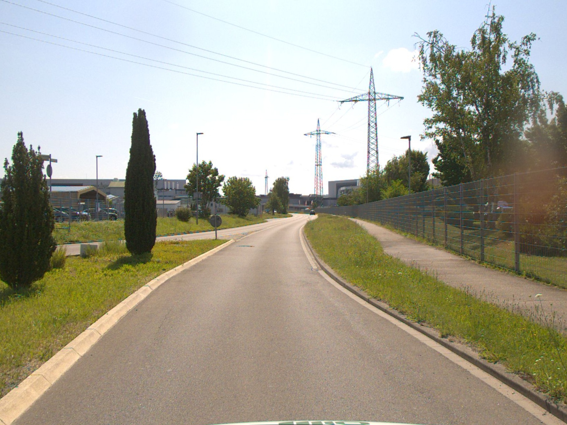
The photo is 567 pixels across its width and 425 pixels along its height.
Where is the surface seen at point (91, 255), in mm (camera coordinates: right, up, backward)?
(-5911, -1261, -17710)

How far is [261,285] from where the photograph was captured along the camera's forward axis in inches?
477

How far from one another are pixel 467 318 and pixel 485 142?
1768 centimetres

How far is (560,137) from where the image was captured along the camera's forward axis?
38.5m

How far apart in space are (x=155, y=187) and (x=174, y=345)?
11.1m

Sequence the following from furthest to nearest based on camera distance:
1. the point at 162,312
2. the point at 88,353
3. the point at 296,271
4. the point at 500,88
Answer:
1. the point at 500,88
2. the point at 296,271
3. the point at 162,312
4. the point at 88,353

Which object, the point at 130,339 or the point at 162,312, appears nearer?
the point at 130,339

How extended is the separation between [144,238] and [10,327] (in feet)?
31.5

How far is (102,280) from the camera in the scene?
1203cm

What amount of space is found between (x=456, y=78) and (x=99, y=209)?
45.2 metres

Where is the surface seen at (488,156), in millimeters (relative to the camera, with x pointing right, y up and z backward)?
(8460, 2196, -23475)

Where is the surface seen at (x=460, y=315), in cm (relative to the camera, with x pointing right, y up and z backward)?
(232, -128, -745)

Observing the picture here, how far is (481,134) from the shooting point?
23.6 meters

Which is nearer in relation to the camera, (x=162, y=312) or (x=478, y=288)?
(x=162, y=312)

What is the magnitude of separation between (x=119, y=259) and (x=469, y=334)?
12032mm

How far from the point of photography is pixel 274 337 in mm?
7109

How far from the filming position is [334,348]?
21.6ft

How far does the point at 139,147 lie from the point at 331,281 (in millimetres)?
7474

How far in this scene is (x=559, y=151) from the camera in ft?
130

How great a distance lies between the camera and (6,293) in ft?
32.2

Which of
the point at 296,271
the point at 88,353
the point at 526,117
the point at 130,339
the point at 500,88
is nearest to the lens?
the point at 88,353

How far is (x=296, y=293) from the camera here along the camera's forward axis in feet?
35.9

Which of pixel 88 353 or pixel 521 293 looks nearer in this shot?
pixel 88 353
